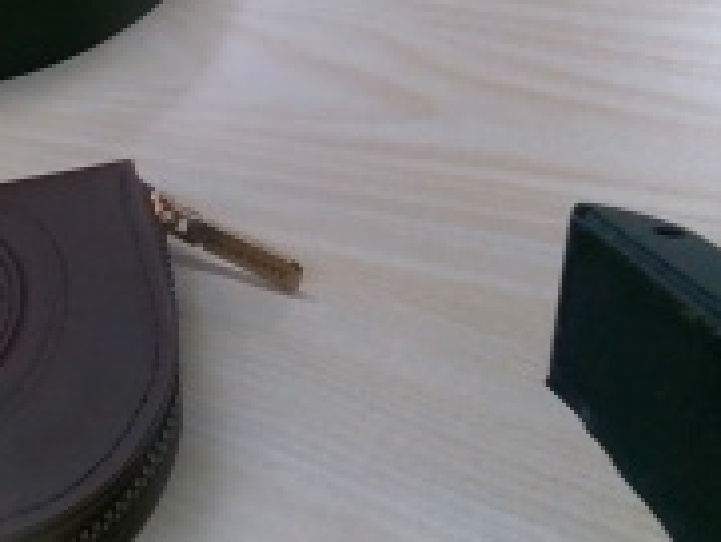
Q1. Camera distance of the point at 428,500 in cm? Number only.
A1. 16

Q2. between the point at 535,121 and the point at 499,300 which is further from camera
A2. point at 535,121

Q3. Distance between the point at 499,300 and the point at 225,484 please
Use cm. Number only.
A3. 7

